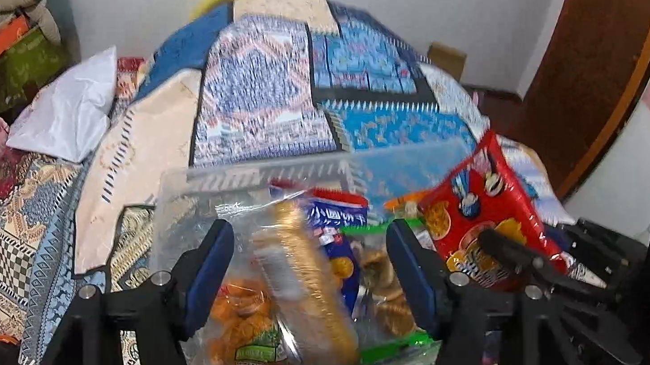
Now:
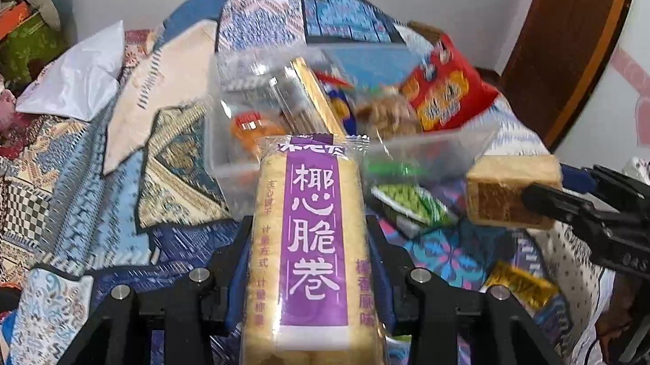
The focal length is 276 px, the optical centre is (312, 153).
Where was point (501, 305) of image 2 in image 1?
on the gripper
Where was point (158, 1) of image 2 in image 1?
[162, 16]
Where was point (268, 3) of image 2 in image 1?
[266, 43]
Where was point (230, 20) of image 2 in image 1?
[217, 68]
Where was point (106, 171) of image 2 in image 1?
[76, 271]
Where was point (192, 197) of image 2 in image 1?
hidden
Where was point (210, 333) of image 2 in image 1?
on the gripper
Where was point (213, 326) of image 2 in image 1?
on the gripper
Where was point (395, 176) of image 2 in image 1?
hidden
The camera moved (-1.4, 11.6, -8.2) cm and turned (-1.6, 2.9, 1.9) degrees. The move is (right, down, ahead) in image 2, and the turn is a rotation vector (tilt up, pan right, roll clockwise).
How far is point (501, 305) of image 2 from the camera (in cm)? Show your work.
Match in image 1: it moves with the camera, so can't triangulate
Depth ≈ 5.7 cm
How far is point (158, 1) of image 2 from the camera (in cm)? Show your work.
Match in image 1: (162, 16)
Lens distortion: too large to triangulate
Depth ≈ 111.4 cm
